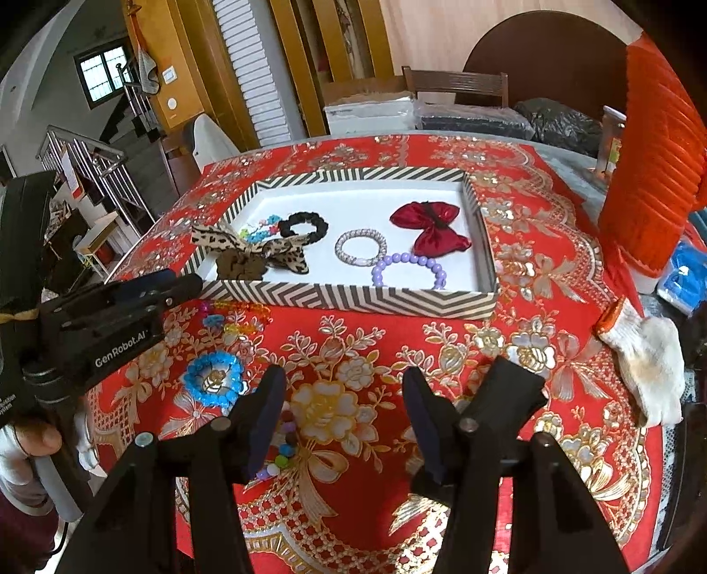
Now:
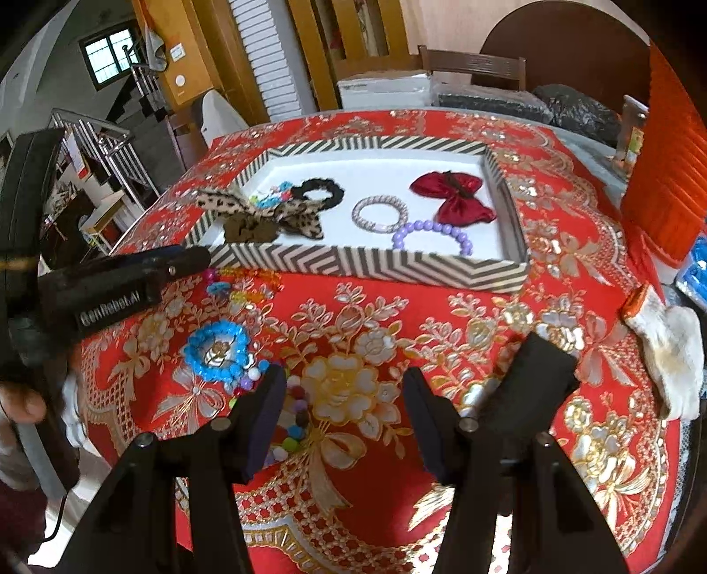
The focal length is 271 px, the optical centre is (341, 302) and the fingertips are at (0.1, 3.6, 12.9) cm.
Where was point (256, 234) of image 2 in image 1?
[247, 268]
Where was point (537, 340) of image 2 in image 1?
[505, 362]
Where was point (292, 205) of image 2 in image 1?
[279, 244]
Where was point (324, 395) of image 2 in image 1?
[310, 418]
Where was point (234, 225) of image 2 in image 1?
[226, 261]
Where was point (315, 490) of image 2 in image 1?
[305, 501]
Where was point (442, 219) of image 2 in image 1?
[418, 251]
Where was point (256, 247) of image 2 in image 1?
[247, 283]
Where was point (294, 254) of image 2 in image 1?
[281, 290]
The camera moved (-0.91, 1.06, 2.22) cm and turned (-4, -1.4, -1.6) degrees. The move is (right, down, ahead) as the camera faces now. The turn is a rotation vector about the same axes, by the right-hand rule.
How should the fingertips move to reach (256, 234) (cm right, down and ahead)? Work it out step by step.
Same point in image 1: (247, 268)
Lens distortion: too large to triangulate
Depth by eye ≈ 26.0 cm
Right of the camera ≈ -8.6 cm
Down from the camera ≈ -6.9 cm
Offset = (right, down, depth) − fingertips = (-8.6, -6.9, 26.0) − (0.1, 3.6, 12.9) = (-8.7, -10.5, 13.1) cm
Between the fingers? no
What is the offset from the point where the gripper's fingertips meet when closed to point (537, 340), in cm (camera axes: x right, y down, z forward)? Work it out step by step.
Same point in image 1: (505, 362)
Lens distortion: too large to triangulate
Depth by eye ≈ 13.8 cm
Right of the camera ≈ 12.4 cm
Down from the camera ≈ 2.4 cm
Offset = (right, down, depth) − fingertips = (12.4, 2.4, 13.8) − (0.1, 3.6, 12.9) = (12.3, -1.2, 0.9) cm
Between the fingers? no
